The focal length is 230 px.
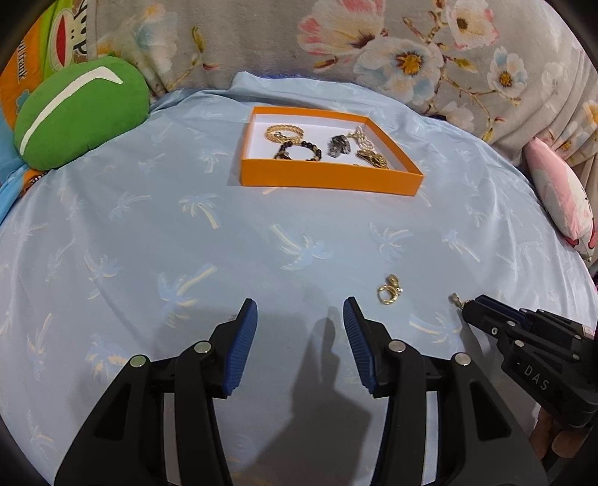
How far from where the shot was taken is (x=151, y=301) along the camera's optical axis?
0.127 m

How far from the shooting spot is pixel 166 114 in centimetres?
33.5

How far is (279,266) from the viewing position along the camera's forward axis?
0.162 metres

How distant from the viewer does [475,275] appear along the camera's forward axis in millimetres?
177

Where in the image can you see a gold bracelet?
(285, 132)

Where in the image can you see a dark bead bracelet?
(299,150)

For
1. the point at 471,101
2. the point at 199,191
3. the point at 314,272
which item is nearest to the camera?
the point at 314,272

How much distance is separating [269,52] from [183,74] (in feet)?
0.683

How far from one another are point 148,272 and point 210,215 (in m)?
0.074

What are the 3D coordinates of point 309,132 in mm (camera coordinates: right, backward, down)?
(16, -344, -180)

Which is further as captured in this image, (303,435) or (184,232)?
(184,232)

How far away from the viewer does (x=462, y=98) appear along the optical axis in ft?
1.329

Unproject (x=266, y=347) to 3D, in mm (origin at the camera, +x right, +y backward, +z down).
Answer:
(-19, -121, 60)

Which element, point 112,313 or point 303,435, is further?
point 112,313

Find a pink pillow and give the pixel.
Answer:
(561, 198)

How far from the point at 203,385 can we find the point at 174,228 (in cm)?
14.9

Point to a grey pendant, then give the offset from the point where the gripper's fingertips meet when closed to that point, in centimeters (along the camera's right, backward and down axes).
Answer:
(338, 145), offset (5.7, -17.2, -17.3)

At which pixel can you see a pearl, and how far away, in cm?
(389, 292), 15.6 cm

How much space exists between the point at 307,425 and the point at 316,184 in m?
0.209

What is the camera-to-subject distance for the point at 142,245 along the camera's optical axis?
0.511ft

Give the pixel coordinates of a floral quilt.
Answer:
(374, 49)

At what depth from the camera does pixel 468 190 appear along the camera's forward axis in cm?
29.5

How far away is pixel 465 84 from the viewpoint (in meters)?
0.366
